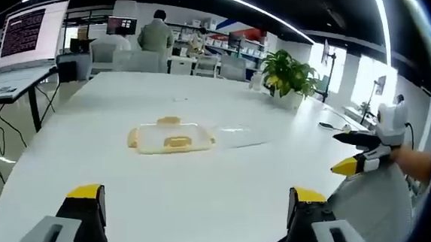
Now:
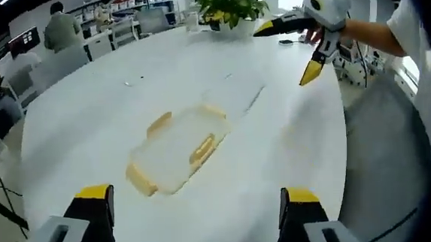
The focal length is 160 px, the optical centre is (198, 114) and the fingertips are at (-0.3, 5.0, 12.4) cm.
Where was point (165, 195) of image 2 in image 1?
[137, 151]
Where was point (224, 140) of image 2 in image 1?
[198, 151]
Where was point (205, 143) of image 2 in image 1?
[180, 139]
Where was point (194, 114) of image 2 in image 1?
[194, 129]
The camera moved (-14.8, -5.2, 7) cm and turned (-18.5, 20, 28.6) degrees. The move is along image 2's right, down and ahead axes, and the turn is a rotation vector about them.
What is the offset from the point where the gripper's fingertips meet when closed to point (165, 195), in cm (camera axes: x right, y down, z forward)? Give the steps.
Match in image 1: (137, 151)
Lens distortion: large, but it mostly cancels out here
Corrected for the turn = (137, 151) rotated by (18.5, -20, -28.6) degrees = (86, 145)
Parallax in x = 86 − 165 = -79 px
Pixels from centre = 86 − 198 = -112 px
Depth = (focal length × move right − pixels from centre × move ahead) ÷ parallax = (160 × (-14.8) − (-112) × 7) ÷ (-79) = (-2368 − (-784)) ÷ (-79) = -1584 ÷ (-79) = 20.1 cm
Right of the camera ≈ -4.8 cm
Down from the camera ≈ 11.3 cm
From the fingertips = (right, down, depth) − fingertips = (-4.8, 11.3, 20.1) − (-0.3, 5.0, 12.4) = (-4.5, 6.3, 7.7) cm
Would the fingertips close on that exact spot? no
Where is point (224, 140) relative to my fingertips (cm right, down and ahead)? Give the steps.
Match in image 1: (198, 151)
Lens distortion: small
Corrected for the turn = (198, 151) rotated by (18.5, -20, -28.6) degrees = (148, 110)
Parallax in x = 148 − 224 = -76 px
Pixels from centre = 148 − 198 = -50 px
Depth = (focal length × move right − pixels from centre × move ahead) ÷ parallax = (160 × (-14.8) − (-50) × 7) ÷ (-76) = (-2368 − (-350)) ÷ (-76) = -2018 ÷ (-76) = 26.6 cm
Right of the camera = (x − centre x) × depth ÷ focal length = (224 − 198) × 26.6 ÷ 160 = 4.3 cm
Down from the camera = (y − centre y) × depth ÷ focal length = (140 − 114) × 26.6 ÷ 160 = 4.3 cm
From the fingertips = (right, down, depth) − fingertips = (4.3, 4.3, 26.6) − (-0.3, 5.0, 12.4) = (4.6, -0.7, 14.2) cm
Would the fingertips close on that exact spot? no
